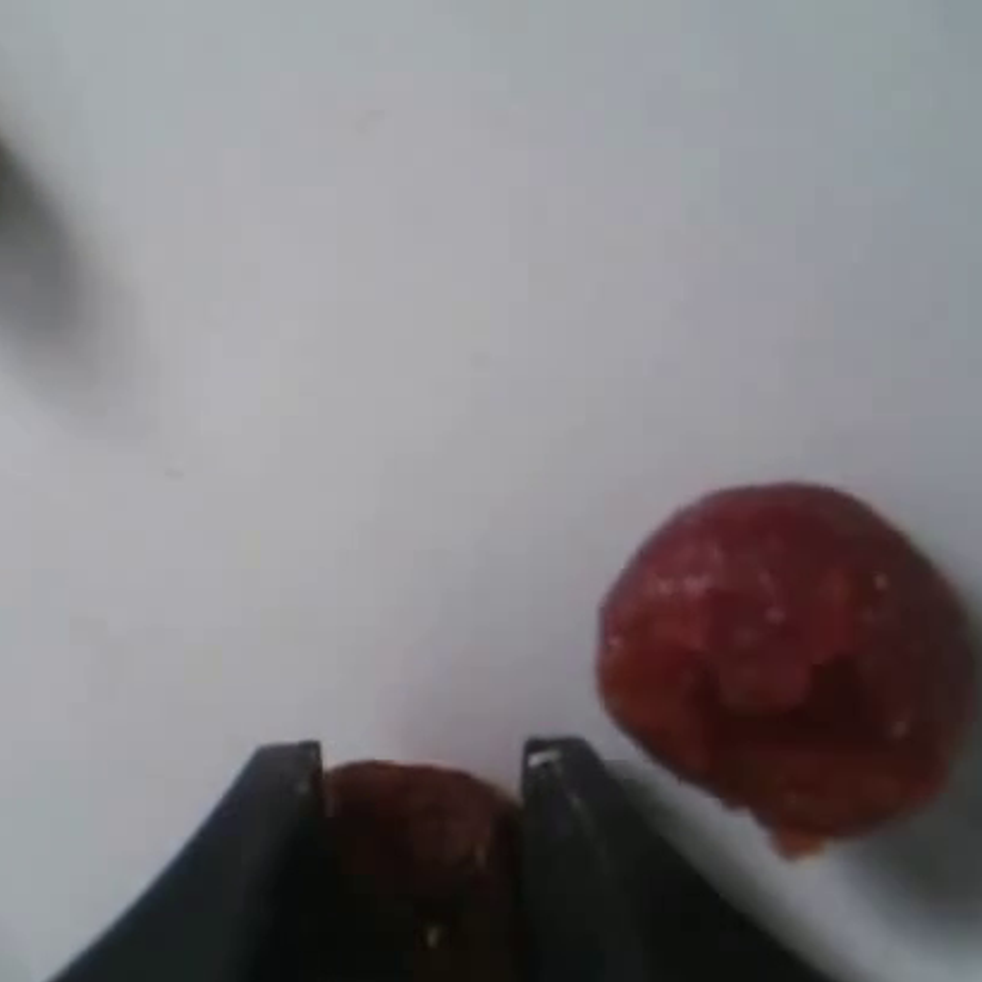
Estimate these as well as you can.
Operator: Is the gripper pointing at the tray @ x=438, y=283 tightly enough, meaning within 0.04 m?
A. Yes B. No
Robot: B.
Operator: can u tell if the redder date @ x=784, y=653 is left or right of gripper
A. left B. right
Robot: B.
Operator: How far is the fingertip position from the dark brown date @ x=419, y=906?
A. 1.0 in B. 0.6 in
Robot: B.
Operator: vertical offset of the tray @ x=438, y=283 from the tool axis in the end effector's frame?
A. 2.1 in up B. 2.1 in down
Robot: A.
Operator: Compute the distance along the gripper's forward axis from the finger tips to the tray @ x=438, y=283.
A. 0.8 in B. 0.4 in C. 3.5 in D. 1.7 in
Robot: B.
